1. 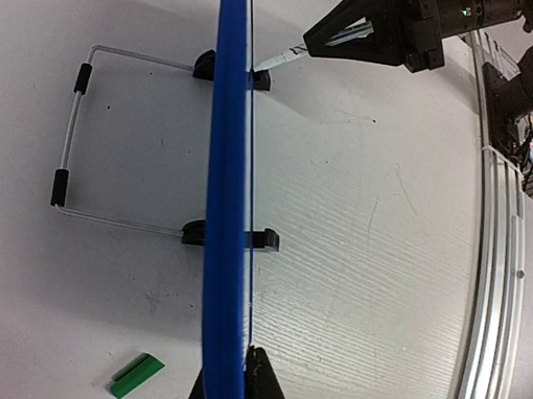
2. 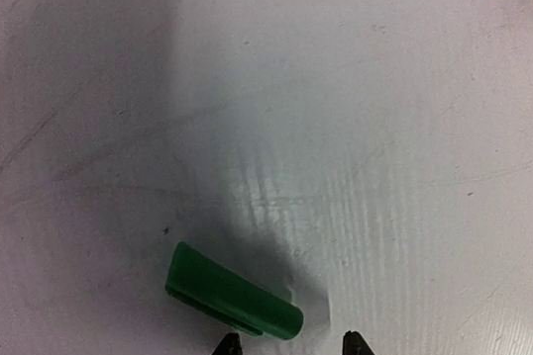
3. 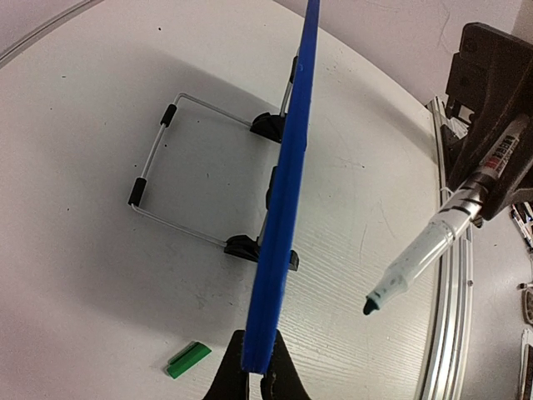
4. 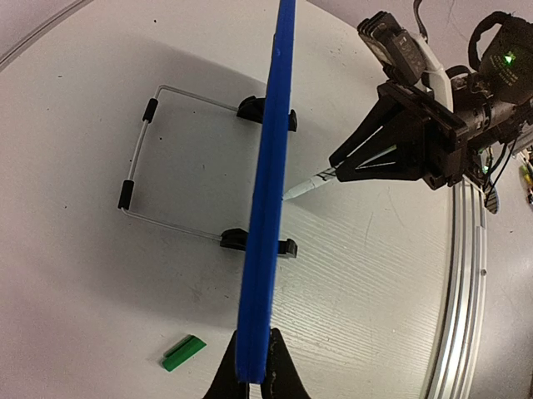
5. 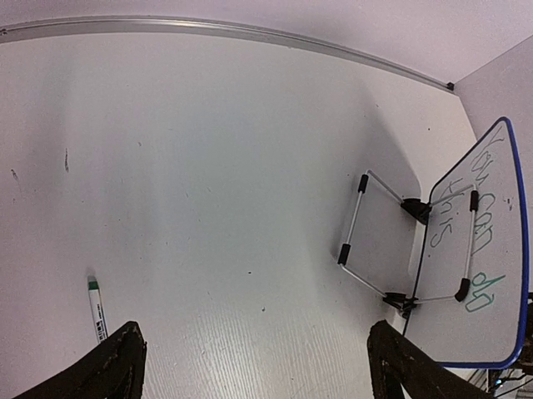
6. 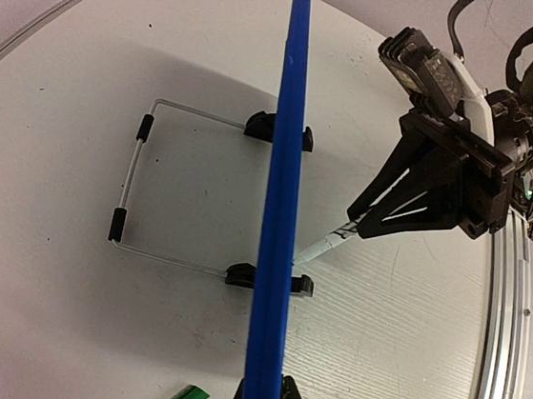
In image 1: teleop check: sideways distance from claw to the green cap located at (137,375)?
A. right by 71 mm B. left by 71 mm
B
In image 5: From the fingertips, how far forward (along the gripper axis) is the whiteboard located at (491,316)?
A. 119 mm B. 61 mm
B
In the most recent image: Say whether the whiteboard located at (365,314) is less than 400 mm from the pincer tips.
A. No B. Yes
B
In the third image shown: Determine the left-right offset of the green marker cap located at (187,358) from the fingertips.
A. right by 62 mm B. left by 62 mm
B
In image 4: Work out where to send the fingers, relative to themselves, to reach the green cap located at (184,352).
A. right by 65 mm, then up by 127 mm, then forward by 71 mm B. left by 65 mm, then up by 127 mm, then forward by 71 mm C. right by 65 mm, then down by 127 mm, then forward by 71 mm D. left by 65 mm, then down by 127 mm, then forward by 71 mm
D
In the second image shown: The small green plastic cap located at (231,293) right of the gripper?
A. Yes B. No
B
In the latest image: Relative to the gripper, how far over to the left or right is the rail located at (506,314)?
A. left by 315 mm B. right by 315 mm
B
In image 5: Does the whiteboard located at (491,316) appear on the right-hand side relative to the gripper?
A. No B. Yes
B
